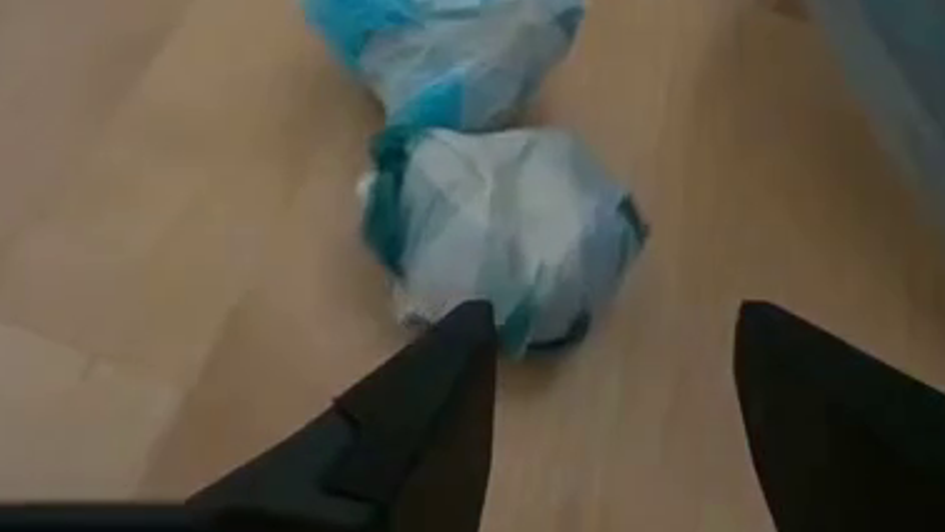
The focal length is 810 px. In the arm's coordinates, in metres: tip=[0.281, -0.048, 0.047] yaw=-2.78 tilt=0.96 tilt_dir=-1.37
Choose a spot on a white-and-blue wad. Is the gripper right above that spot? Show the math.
White-and-blue wad: at (491, 233)
Going straight down, the gripper lands at: (539, 461)
Error right in the picture ≈ -0.016 m
Error up in the picture ≈ 0.031 m
Picture right, in the arm's axes = (cos(yaw), sin(yaw)) = (cos(-2.78), sin(-2.78)) = (-0.935, -0.354)
Picture up, in the arm's axes = (-sin(yaw), cos(yaw)) = (0.354, -0.935)
Move = error right · picture right + error up · picture up = -0.016 · (-0.935, -0.354) + 0.031 · (0.354, -0.935) = (0.026, -0.023) m
Target = tip + move = (0.281, -0.048) + (0.026, -0.023) = (0.307, -0.071) m
Distance to move = √(0.026² + (-0.023)²) = 0.035 m
Lined up (within 0.02 m)? 0.035 ≥ 0.02, so no
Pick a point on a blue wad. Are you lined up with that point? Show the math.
Blue wad: at (441, 6)
Going straight down, the gripper lands at: (539, 461)
Error right in the picture ≈ -0.030 m
Error up in the picture ≈ 0.077 m
Picture right, in the arm's axes = (cos(yaw), sin(yaw)) = (cos(-2.78), sin(-2.78)) = (-0.935, -0.354)
Picture up, in the arm's axes = (-sin(yaw), cos(yaw)) = (0.354, -0.935)
Move = error right · picture right + error up · picture up = -0.030 · (-0.935, -0.354) + 0.077 · (0.354, -0.935) = (0.055, -0.061) m
Target = tip + move = (0.281, -0.048) + (0.055, -0.061) = (0.336, -0.109) m
Distance to move = √(0.055² + (-0.061)²) = 0.082 m
Lined up (within 0.02 m)? 0.082 ≥ 0.02, so no
